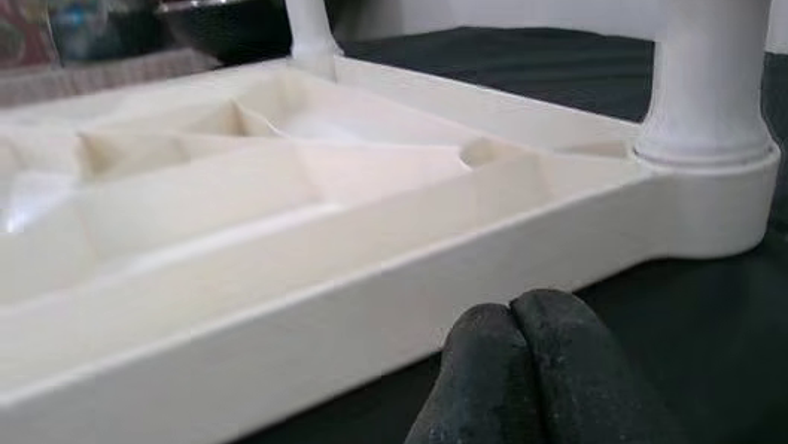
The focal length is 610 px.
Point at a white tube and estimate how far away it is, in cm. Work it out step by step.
Position in the image: (703, 121)
Edge pixels: (655, 67), (762, 68)
Size in the image = √((762 − 655)² + (68 − 67)²) = 107 px
Actual size ≈ 3.7 cm
Distance = focal length × actual size ÷ size in the image = 610 × 3.7 ÷ 107 = 21.1 cm
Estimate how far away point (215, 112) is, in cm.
43.3
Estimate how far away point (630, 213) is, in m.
0.220
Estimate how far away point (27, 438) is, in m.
0.144
